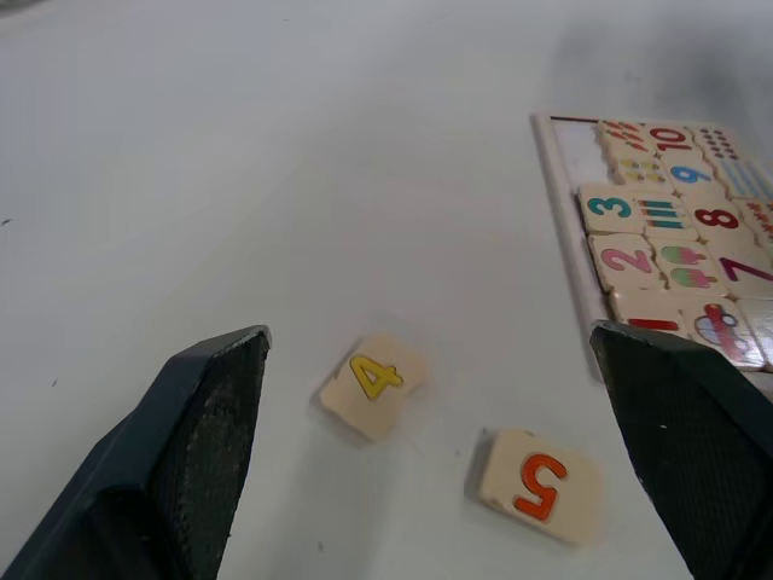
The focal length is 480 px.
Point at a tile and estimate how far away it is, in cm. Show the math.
Position in the image: (540, 483)
Edge pixels: (529, 524), (561, 449)
Span in pixels = √((561 − 529)² + (524 − 449)²) = 82 px
Physical span ≈ 2.9 cm
Distance from the camera = focal length × physical span / span in pixels = 480 × 2.9 / 82 = 17.0 cm
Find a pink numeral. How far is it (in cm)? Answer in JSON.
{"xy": [640, 262], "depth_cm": 22.8}
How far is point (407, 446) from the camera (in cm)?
17.0
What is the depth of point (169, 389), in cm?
6.8
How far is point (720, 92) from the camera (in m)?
0.352
